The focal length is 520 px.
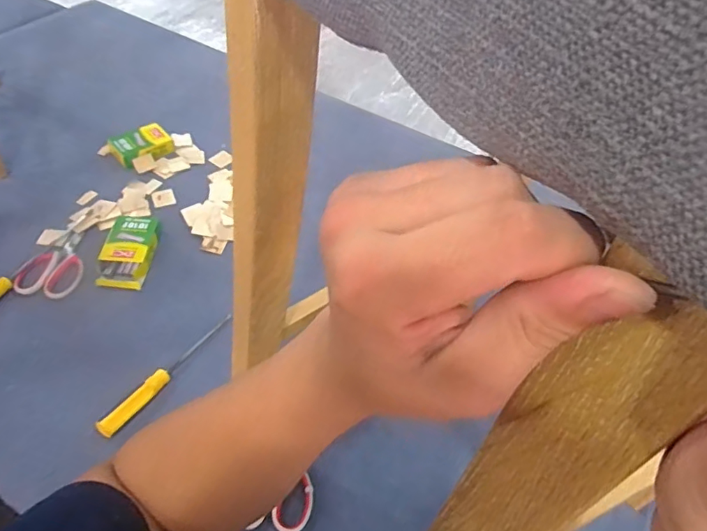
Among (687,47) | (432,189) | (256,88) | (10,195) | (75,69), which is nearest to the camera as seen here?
(687,47)

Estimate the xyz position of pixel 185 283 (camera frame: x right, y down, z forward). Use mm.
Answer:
(-284, 30, 873)

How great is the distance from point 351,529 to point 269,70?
0.563 metres

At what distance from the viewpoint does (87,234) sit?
0.946 meters

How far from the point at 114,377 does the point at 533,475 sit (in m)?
0.727

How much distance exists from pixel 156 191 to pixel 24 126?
360 millimetres

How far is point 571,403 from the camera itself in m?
0.180

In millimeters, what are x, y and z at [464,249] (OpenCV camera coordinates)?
(30, -4, 144)

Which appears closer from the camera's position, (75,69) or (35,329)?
(35,329)

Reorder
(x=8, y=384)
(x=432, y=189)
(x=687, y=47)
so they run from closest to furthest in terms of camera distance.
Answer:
(x=687, y=47)
(x=432, y=189)
(x=8, y=384)

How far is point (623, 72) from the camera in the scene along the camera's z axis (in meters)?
0.110

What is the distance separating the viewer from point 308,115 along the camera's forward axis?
357 mm

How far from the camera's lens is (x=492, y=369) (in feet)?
0.538

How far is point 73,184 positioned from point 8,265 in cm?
23.1

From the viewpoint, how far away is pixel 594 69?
0.115 metres

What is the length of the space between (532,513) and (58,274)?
0.872m

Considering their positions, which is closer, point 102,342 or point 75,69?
point 102,342

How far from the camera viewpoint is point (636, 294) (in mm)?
133

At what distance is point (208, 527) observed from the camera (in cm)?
34.2

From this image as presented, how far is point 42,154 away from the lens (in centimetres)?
107.6

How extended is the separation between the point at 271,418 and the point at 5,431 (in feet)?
2.226

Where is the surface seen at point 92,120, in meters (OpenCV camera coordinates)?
(-0.589, -0.327, 1.153)

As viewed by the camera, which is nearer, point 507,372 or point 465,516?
point 507,372
